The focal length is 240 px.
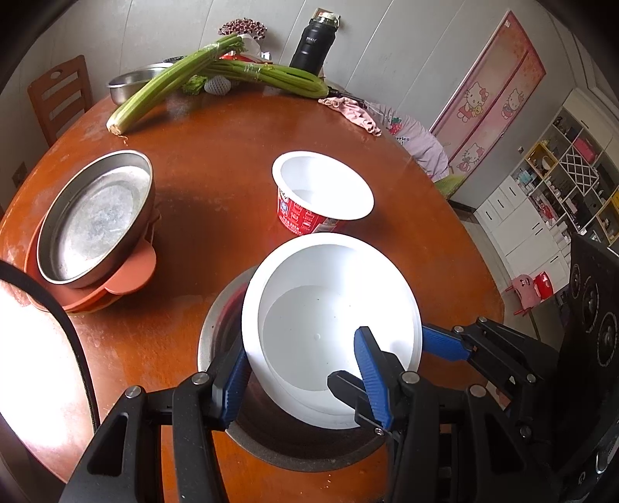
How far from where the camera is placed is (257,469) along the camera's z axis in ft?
0.39

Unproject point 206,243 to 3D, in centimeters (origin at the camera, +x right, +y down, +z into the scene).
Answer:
(-9.3, -2.5, 20.4)

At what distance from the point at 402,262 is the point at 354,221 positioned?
0.261 ft

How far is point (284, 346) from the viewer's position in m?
0.15

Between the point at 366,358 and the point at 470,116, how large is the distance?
204.3 cm

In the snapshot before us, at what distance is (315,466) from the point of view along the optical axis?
3.88 inches

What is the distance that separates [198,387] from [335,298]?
11.7cm

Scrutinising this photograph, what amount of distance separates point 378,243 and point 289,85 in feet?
1.67

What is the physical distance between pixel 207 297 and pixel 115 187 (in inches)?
5.66

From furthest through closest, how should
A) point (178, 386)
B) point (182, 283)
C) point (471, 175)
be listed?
point (471, 175), point (182, 283), point (178, 386)

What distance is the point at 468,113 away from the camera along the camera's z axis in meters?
1.18

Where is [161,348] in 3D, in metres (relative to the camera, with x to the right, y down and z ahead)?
(-0.106, 0.057, 0.144)

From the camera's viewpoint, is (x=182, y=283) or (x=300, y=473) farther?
(x=182, y=283)

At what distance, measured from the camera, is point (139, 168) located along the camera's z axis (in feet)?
0.53

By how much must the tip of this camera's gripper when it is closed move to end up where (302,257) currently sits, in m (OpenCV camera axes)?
(-0.002, -0.042, 0.007)

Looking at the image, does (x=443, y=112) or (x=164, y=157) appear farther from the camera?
(x=443, y=112)

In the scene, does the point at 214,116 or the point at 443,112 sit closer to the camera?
the point at 214,116

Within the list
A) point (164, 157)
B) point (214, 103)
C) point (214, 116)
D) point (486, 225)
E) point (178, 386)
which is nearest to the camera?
point (178, 386)

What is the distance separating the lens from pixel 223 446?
0.12 m

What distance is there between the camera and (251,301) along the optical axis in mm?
109

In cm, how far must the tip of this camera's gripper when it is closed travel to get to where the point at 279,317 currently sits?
2.7

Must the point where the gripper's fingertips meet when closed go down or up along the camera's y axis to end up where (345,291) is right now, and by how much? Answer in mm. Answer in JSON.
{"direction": "up", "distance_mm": 20}

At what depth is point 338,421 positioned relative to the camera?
3.80 inches

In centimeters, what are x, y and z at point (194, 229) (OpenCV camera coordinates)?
(-10.8, -3.9, 20.8)

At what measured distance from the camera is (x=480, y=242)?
2222 millimetres

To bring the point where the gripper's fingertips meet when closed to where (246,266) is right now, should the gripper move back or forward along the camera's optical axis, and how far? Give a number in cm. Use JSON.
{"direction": "forward", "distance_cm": 7.5}

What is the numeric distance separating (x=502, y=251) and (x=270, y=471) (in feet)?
10.62
